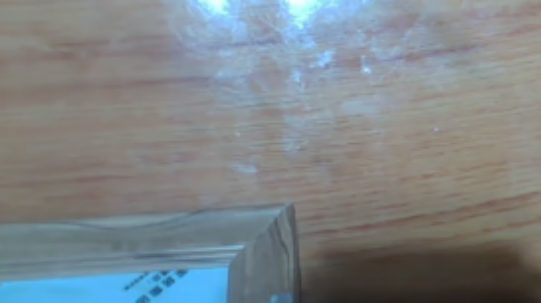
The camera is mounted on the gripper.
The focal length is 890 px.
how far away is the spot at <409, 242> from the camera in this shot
0.426 m
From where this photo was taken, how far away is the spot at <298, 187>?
0.426 m
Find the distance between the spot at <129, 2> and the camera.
0.424 m
